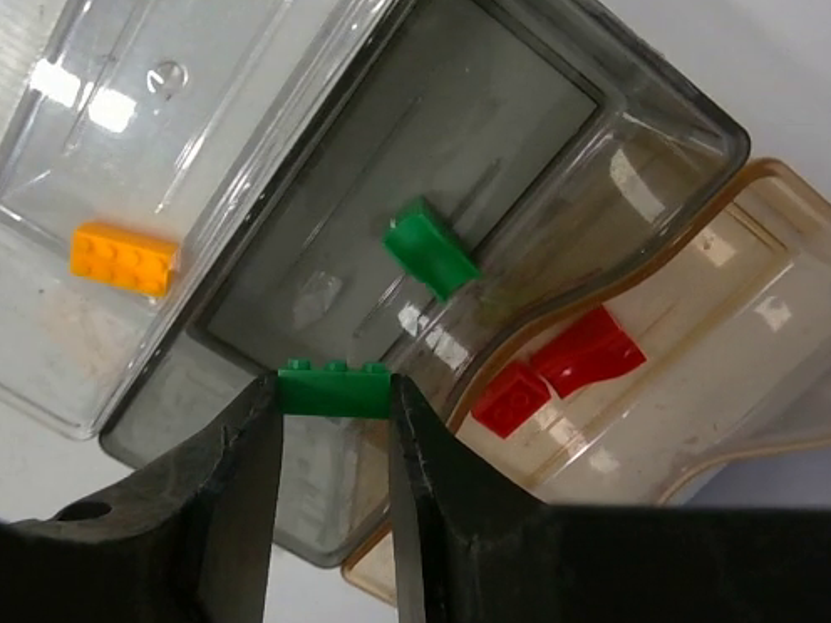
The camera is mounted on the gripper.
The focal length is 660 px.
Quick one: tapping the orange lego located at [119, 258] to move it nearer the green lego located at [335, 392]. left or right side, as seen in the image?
left

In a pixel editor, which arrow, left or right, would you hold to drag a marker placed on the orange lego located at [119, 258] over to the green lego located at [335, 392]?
right

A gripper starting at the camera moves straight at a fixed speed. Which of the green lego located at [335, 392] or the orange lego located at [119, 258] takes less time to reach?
the green lego

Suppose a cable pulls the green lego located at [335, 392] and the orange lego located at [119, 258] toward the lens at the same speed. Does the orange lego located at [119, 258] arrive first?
no

